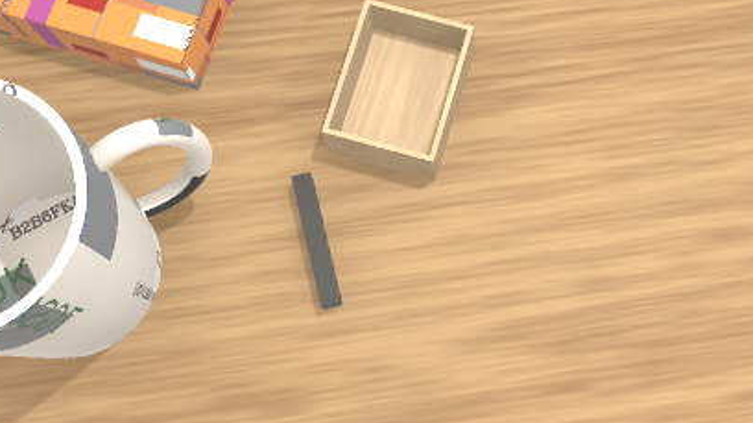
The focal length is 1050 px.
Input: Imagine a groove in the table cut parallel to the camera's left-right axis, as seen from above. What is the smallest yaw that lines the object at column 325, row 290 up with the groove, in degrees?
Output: 76
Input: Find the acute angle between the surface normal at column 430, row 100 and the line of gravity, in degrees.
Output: 0
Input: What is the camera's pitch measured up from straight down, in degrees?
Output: 15
